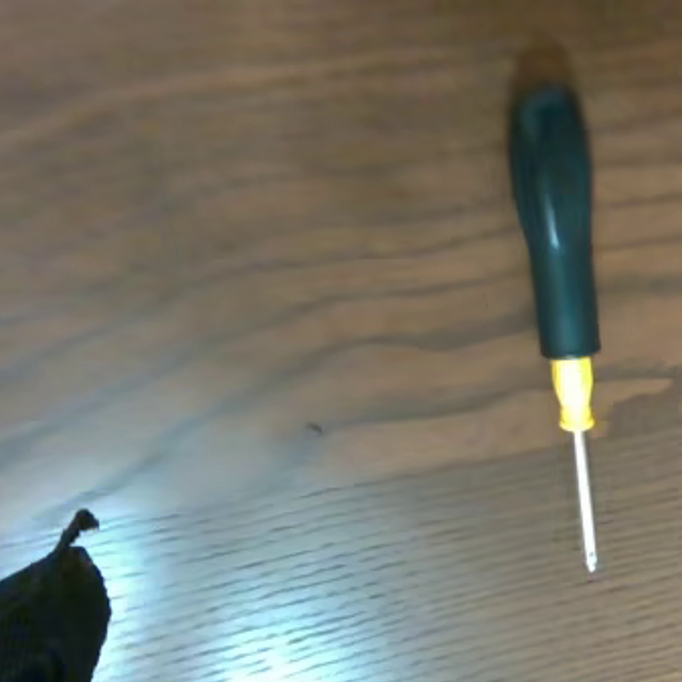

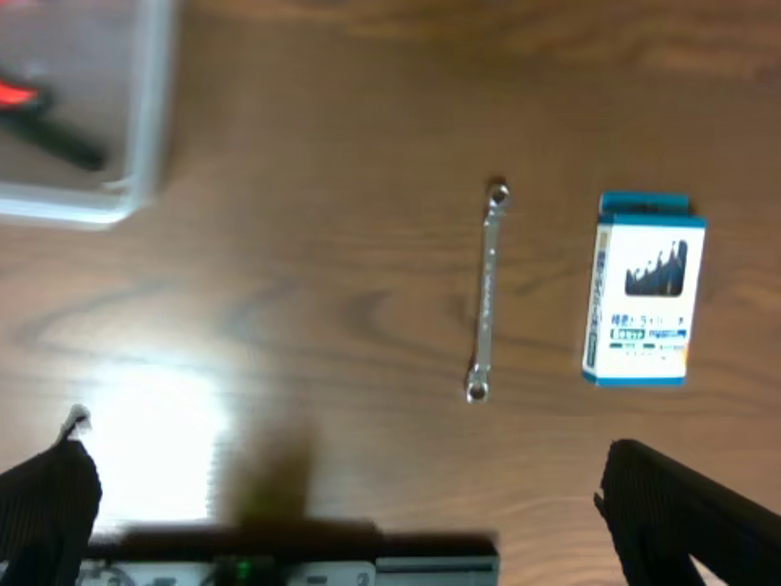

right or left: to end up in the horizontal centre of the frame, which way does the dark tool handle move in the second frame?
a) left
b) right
b) right
